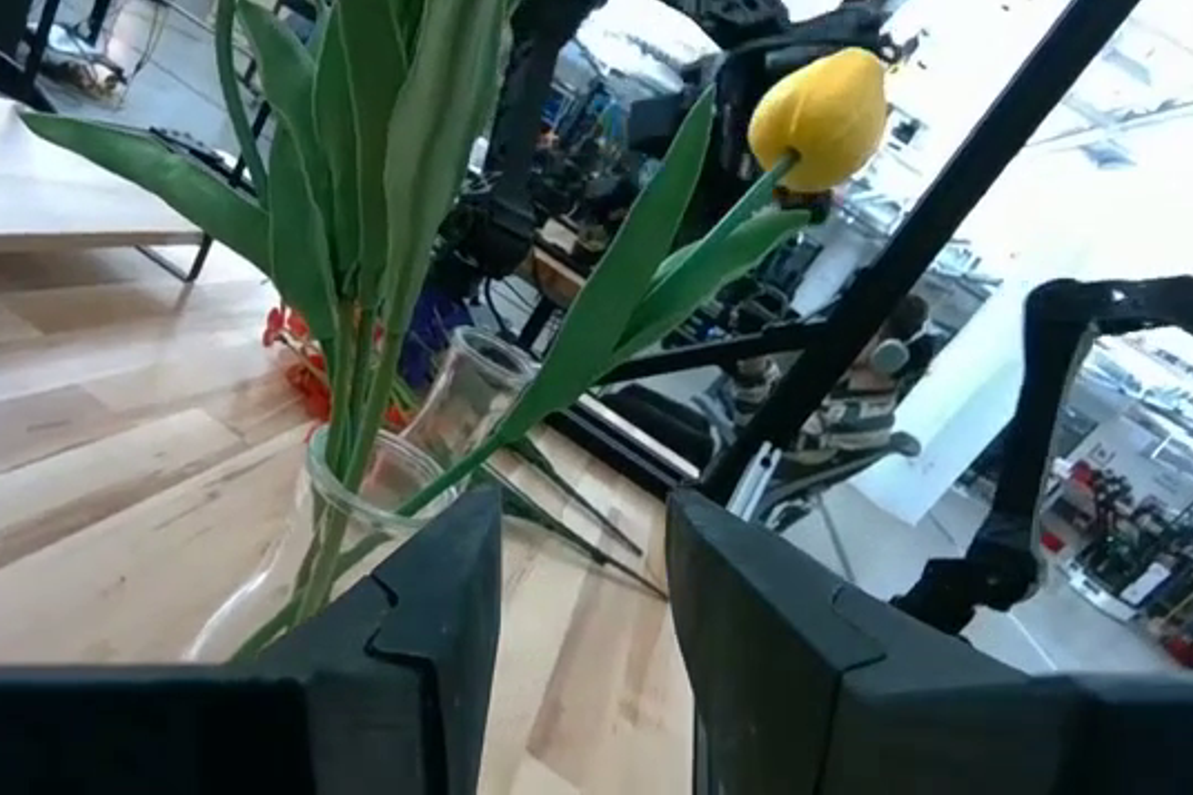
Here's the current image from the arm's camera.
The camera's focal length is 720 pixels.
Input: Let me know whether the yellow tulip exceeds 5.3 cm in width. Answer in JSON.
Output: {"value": false}
